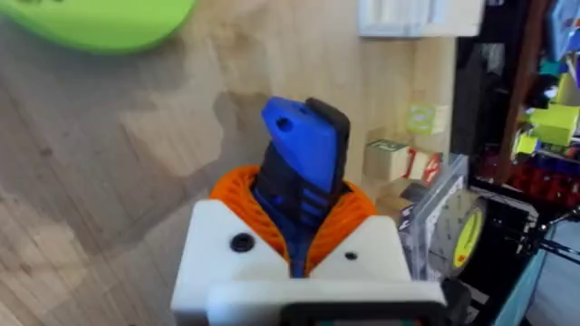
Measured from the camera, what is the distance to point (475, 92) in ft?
9.31

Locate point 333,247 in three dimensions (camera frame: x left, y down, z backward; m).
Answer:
(-0.017, 0.040, -0.147)

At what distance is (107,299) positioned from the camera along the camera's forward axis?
0.18m

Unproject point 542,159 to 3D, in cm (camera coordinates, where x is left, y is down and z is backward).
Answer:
(-230.2, 1.3, -306.5)

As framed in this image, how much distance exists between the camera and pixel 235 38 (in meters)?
0.19

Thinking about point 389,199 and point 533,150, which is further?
point 533,150

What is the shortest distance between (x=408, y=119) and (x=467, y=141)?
3.03 m

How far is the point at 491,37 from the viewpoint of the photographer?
113.4cm

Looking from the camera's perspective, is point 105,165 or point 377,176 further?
point 377,176

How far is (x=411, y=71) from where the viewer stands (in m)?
0.34

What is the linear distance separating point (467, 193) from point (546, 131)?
1.02m

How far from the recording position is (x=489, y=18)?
1.12 metres

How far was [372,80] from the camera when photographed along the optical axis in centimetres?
29.6

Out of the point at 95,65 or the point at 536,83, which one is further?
the point at 536,83

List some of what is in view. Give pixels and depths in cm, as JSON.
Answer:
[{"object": "screwdriver", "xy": [301, 163], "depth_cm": 16.4}]

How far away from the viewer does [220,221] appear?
0.486 ft

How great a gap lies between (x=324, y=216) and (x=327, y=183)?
0.02 meters

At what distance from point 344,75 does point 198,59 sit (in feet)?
0.42
